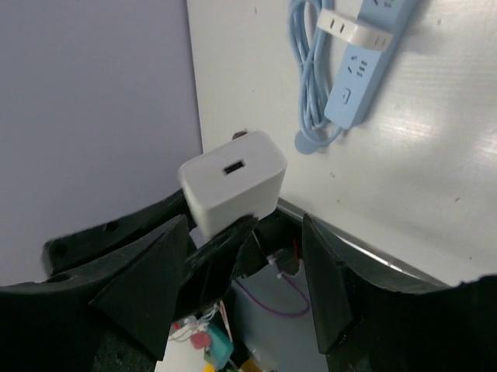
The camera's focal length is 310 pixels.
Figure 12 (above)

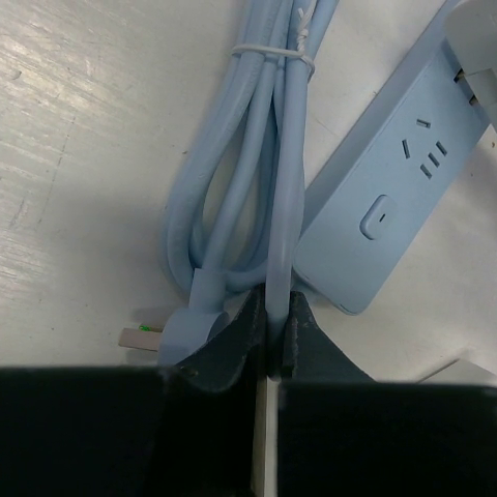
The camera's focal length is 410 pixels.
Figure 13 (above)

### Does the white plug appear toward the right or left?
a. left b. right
b

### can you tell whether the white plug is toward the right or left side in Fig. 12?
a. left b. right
b

